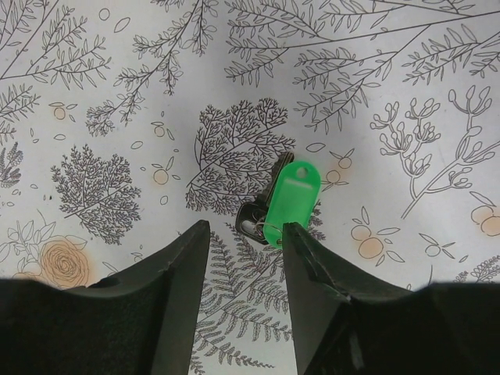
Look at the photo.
Measured against the claw, the green-tagged key lies right.
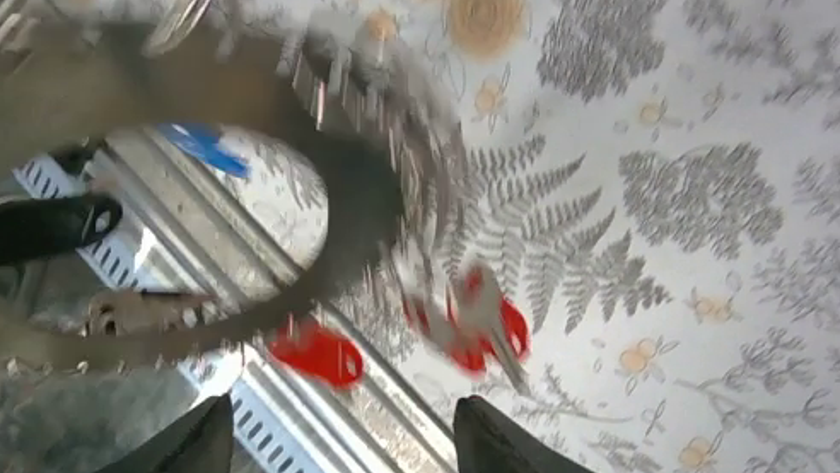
Measured against the claw, the blue-tagged key lies left.
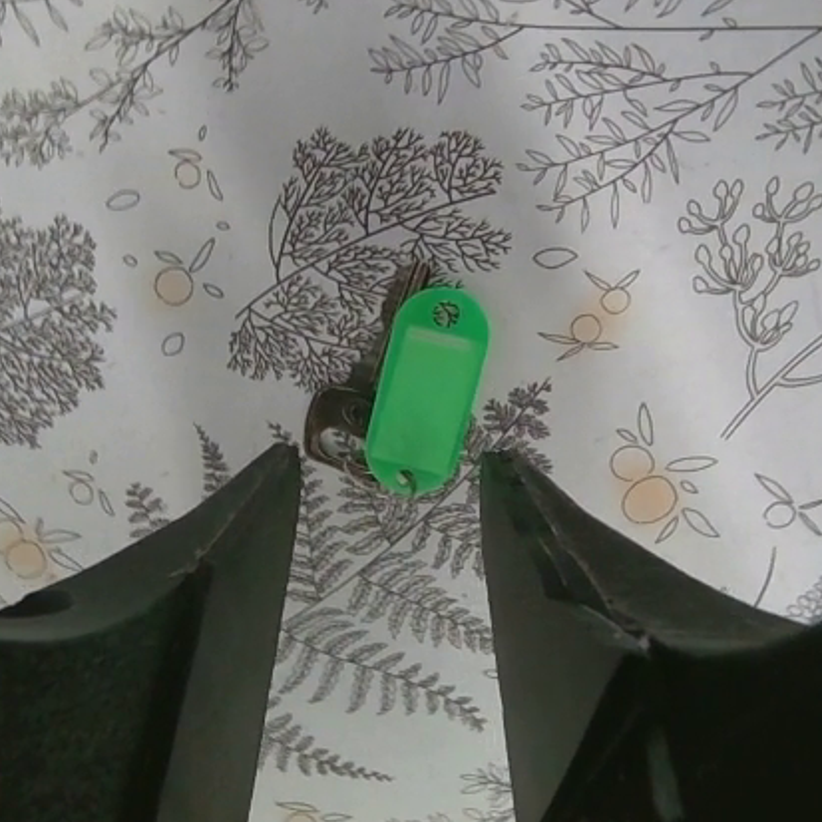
Measured against the claw, the green-tagged key lies right.
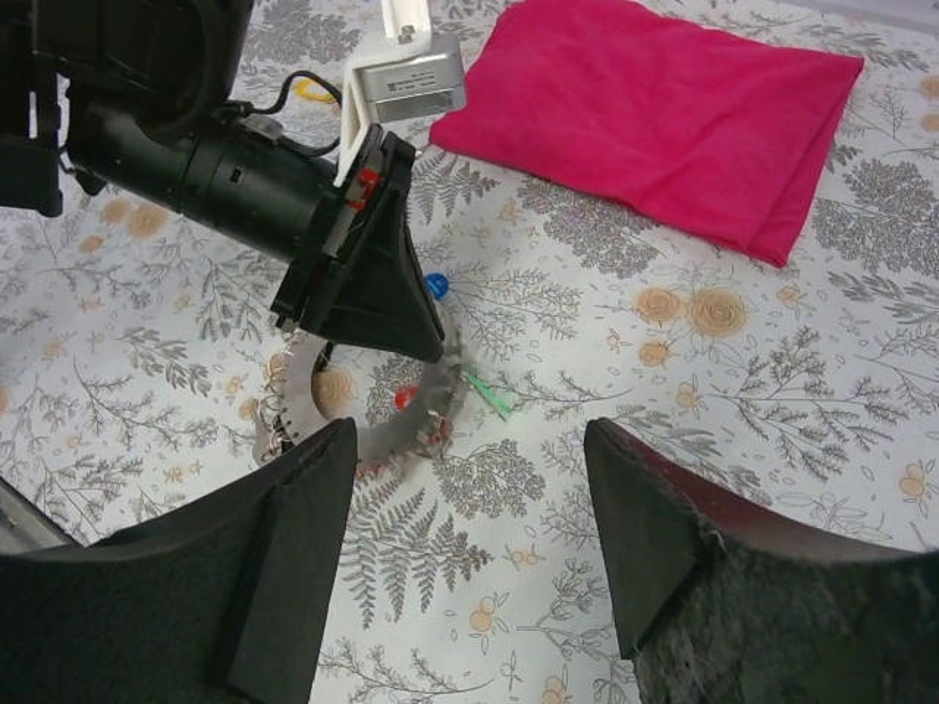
Measured against the claw, the red cloth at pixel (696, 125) lies right.
